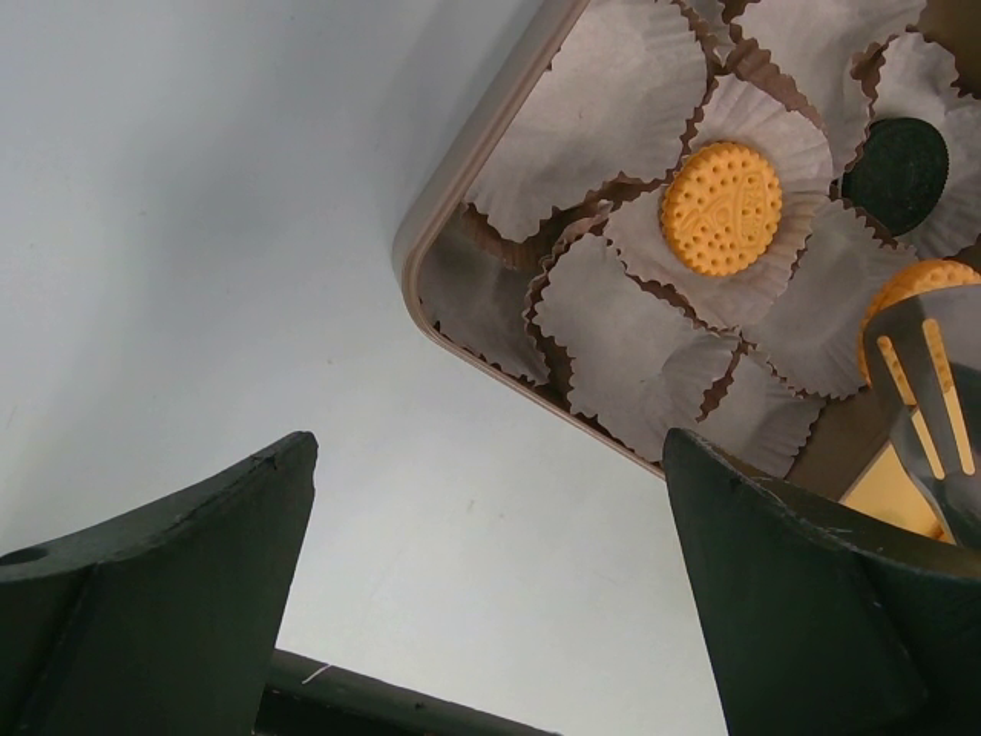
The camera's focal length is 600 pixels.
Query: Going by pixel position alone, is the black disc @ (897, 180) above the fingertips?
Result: yes
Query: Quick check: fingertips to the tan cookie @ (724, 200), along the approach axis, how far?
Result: about 10.9 cm
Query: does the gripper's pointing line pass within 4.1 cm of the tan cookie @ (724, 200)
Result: no
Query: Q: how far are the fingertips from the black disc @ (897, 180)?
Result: about 20.4 cm
